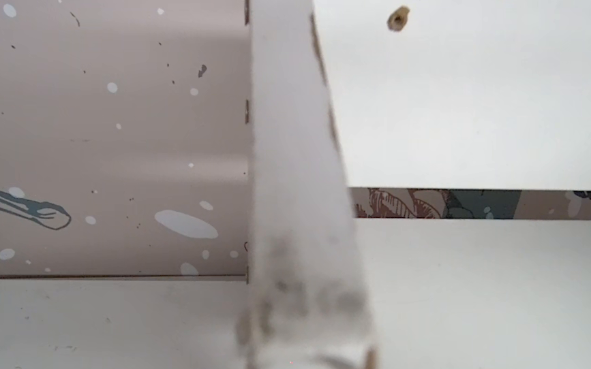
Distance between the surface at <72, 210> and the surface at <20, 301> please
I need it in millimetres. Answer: 102
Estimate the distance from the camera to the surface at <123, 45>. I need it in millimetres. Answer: 370
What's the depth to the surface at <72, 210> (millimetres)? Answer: 450
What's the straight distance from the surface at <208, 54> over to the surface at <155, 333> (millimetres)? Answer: 245
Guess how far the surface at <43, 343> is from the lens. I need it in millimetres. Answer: 414
